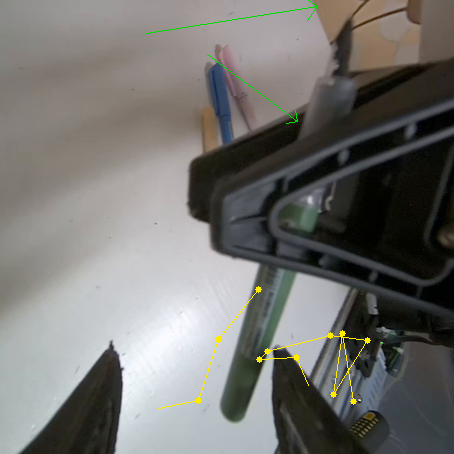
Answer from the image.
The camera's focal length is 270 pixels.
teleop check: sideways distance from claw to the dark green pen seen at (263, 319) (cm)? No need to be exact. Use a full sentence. The lateral move that lines the hand up with the dark green pen seen at (263, 319) is 2 cm right.
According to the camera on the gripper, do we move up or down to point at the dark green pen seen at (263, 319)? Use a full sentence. In the gripper's camera frame, the direction toward the dark green pen seen at (263, 319) is up.
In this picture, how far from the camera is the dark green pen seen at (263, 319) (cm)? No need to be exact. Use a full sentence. The distance between the lens and the dark green pen seen at (263, 319) is 8 cm.
